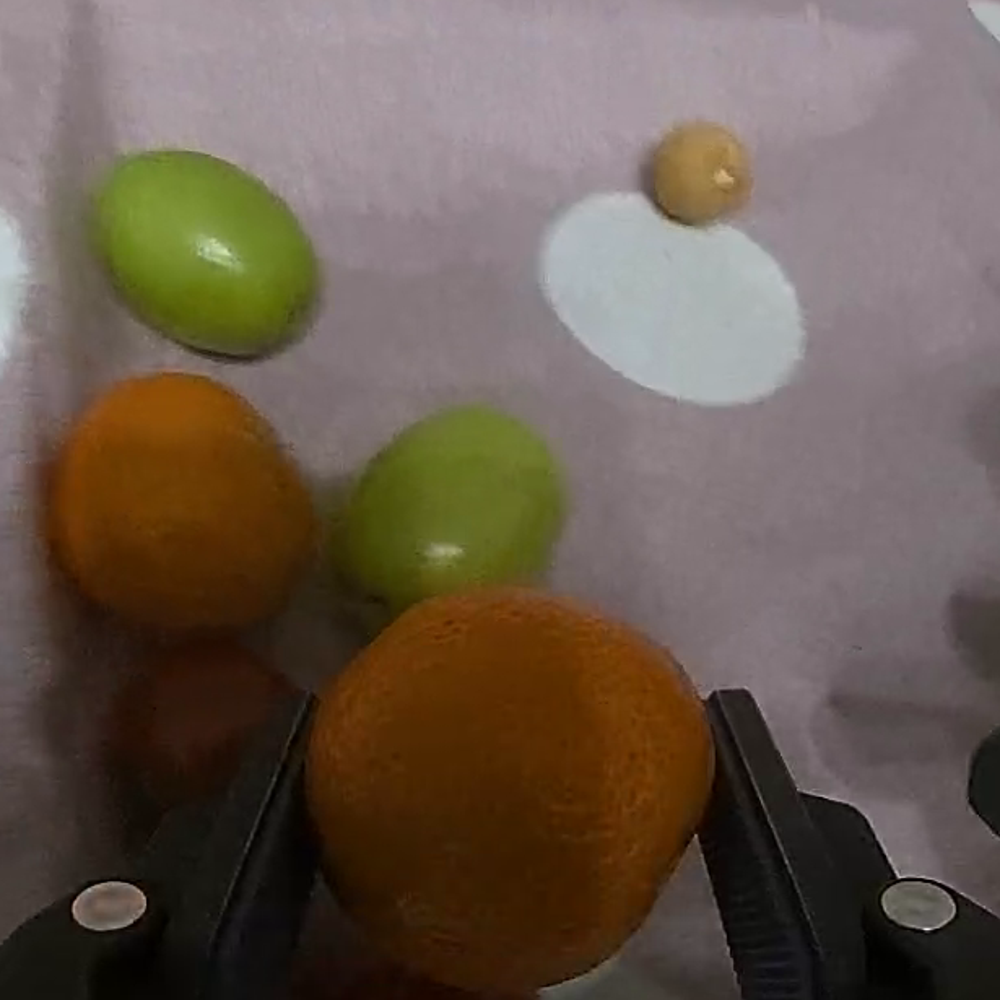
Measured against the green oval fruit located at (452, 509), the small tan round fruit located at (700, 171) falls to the right in the image.
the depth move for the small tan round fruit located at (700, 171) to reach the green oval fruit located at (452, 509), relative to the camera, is closer
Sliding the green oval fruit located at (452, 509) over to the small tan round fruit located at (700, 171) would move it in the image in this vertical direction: up.
